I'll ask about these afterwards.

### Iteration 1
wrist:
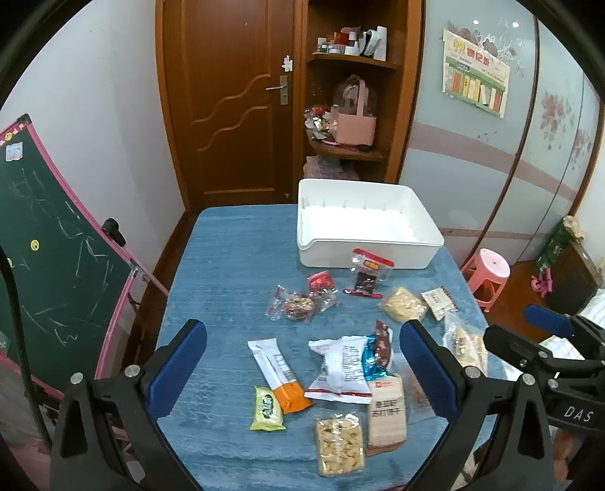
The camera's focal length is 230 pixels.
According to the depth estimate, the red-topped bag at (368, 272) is 16.9 inches from the camera.

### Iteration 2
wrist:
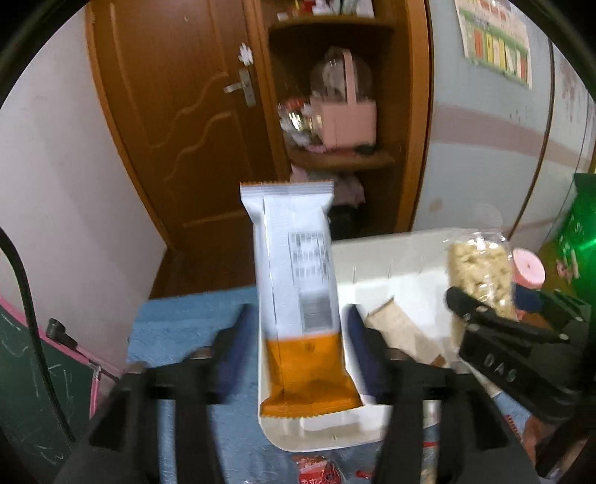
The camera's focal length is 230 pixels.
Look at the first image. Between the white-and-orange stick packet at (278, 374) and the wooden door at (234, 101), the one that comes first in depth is the white-and-orange stick packet.
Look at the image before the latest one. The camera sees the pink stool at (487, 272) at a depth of 38.8 inches.

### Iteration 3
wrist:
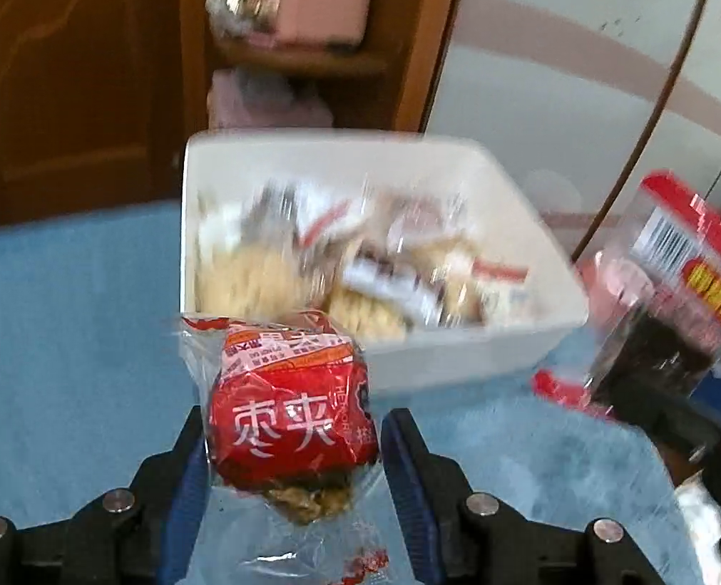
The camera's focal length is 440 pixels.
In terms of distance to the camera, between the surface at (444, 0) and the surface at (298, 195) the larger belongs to the surface at (444, 0).
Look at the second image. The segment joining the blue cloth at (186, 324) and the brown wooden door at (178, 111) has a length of 41.3 inches.
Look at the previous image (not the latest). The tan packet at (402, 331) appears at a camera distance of 10.9 inches.
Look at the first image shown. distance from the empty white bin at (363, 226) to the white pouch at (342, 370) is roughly 15.7 inches
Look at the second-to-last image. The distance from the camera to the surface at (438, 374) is 2.6 inches.
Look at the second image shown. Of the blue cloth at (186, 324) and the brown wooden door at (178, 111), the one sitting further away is the brown wooden door.
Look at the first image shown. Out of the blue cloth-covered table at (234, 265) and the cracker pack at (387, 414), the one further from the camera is the blue cloth-covered table.
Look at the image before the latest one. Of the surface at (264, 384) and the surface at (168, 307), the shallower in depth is the surface at (264, 384).
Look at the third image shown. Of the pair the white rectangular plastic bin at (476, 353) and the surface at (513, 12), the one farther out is the surface at (513, 12).
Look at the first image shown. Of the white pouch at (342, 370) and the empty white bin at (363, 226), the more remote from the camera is the empty white bin.
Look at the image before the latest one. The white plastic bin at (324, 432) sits 8.3 inches from the camera.
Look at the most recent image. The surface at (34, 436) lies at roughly 9.6 inches from the camera.
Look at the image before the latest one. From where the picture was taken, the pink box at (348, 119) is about 22.9 inches away.
